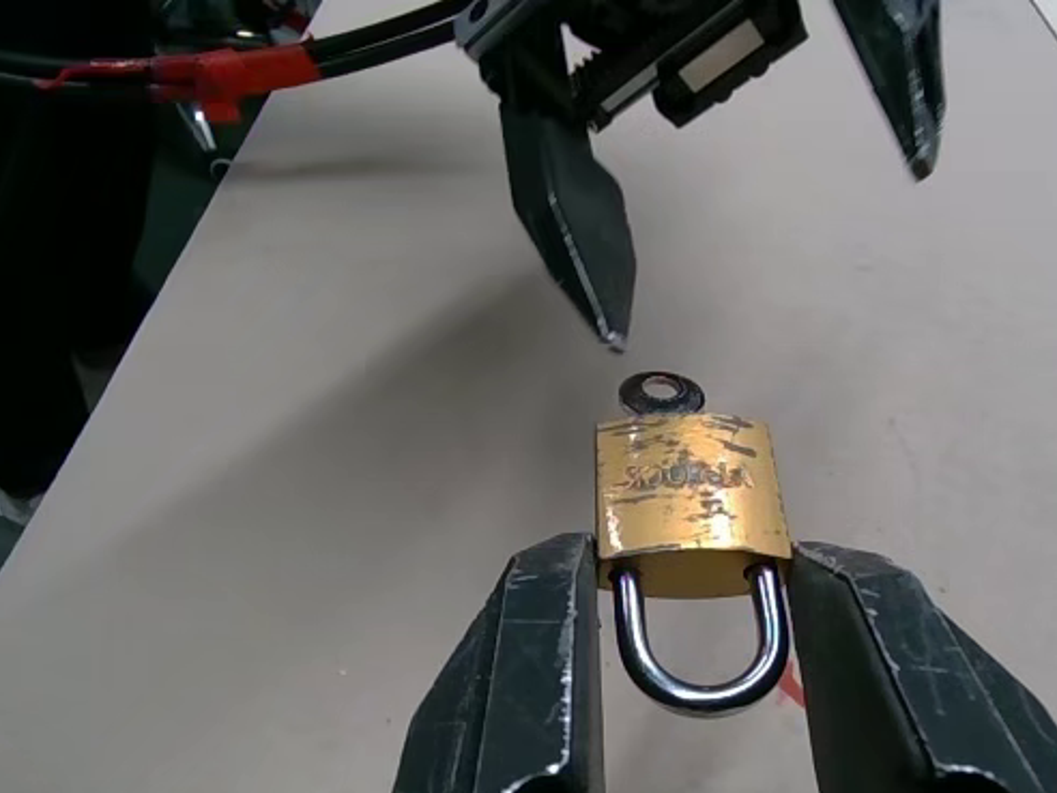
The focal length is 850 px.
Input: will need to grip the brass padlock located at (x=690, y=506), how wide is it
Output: The brass padlock located at (x=690, y=506) measures 0.9 in across.
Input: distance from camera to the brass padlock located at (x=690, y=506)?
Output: The brass padlock located at (x=690, y=506) appears at a camera distance of 4.1 in.
